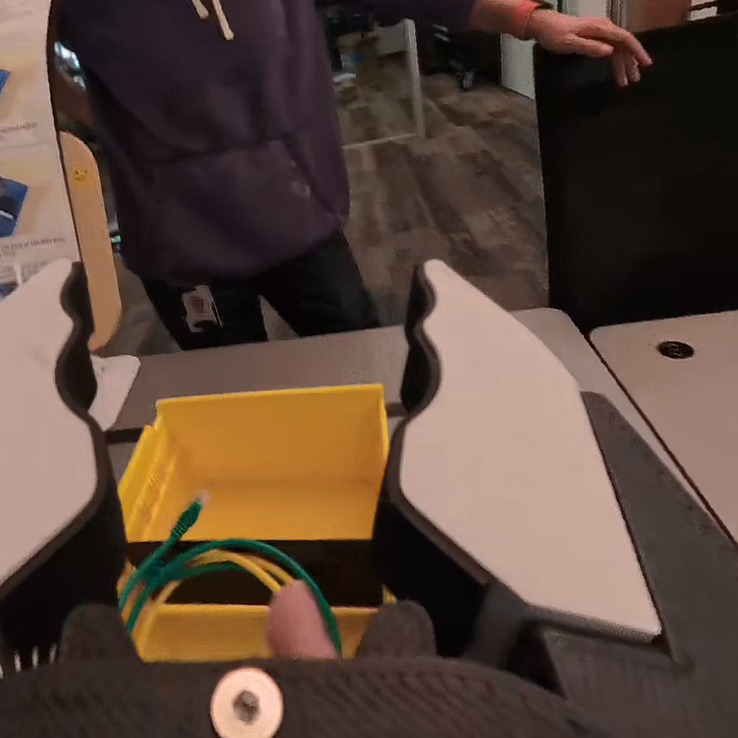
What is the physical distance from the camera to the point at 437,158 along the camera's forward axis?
3620 mm

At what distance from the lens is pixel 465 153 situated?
3578 millimetres

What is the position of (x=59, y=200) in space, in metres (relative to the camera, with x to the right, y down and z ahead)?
(-0.319, -0.173, 0.554)

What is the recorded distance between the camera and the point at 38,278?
10.5 cm

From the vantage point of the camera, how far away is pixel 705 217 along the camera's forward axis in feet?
2.969

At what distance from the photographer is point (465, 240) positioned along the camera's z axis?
102.88 inches

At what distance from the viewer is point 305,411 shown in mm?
552

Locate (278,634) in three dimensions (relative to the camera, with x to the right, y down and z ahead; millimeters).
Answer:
(-58, 154, 375)

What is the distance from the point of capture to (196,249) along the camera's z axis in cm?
84.8

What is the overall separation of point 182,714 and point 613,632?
43mm

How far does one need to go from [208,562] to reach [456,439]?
0.407m

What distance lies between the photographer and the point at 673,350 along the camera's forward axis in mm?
761

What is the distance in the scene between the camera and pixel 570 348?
2.426 ft

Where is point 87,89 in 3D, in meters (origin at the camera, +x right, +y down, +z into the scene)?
(-0.414, -0.412, 0.777)
